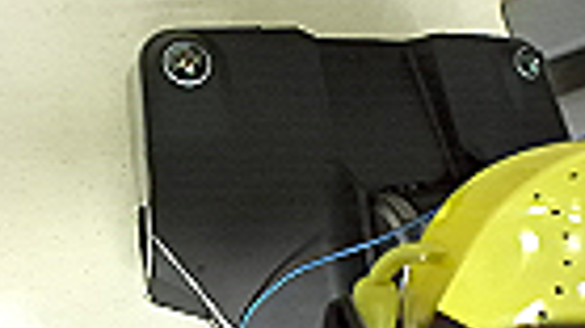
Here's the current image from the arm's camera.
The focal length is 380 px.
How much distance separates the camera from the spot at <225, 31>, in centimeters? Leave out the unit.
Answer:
48.1
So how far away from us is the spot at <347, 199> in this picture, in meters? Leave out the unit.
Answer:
0.450
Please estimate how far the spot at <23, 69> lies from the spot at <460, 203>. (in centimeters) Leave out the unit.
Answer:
78.1
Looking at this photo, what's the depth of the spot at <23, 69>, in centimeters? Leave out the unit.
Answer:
68.6
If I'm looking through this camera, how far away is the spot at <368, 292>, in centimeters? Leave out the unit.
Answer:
14.5
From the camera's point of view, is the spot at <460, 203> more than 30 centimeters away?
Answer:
no
